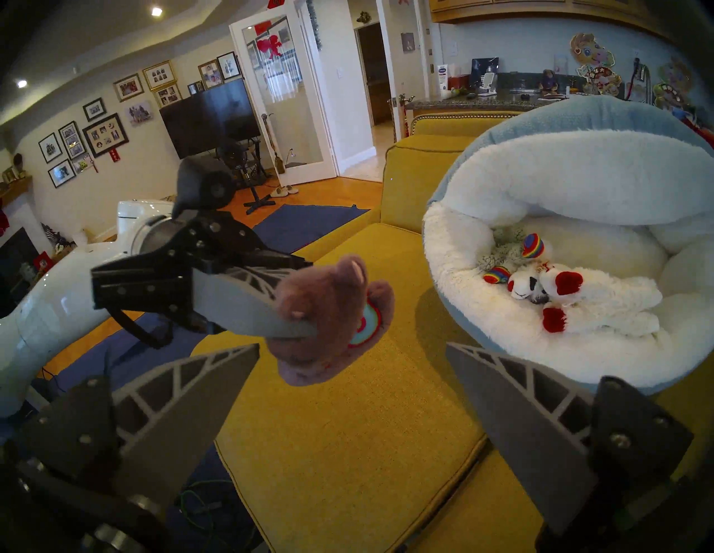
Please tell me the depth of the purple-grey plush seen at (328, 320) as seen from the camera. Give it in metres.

approximately 0.107 m

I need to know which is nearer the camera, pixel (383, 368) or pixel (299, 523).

pixel (299, 523)

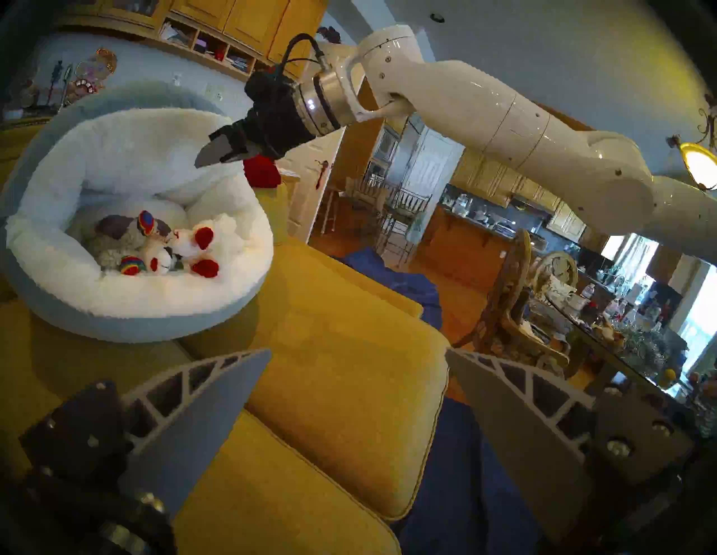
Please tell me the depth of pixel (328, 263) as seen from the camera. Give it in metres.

approximately 1.057 m

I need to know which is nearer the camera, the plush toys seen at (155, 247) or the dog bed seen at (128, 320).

the dog bed

